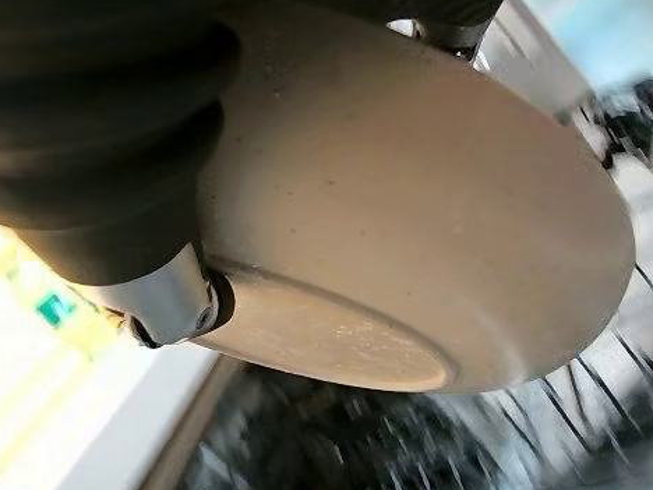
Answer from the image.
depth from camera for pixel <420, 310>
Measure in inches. 4.4 inches
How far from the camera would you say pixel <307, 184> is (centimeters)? 9.8 centimeters
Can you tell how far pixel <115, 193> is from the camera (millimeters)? 66 millimeters
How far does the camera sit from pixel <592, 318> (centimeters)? 13.5 centimeters
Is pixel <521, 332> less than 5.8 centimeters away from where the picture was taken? Nope
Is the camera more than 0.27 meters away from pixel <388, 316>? Nope
